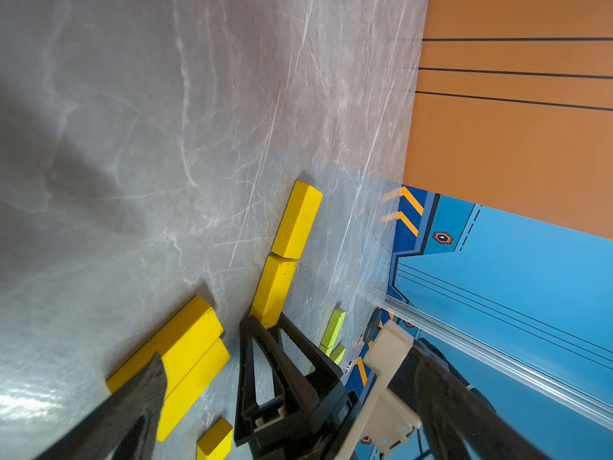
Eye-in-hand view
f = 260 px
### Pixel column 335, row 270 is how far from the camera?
about 38.0 centimetres

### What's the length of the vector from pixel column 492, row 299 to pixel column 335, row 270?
about 57.4 centimetres

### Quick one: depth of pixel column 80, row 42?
about 8.0 centimetres

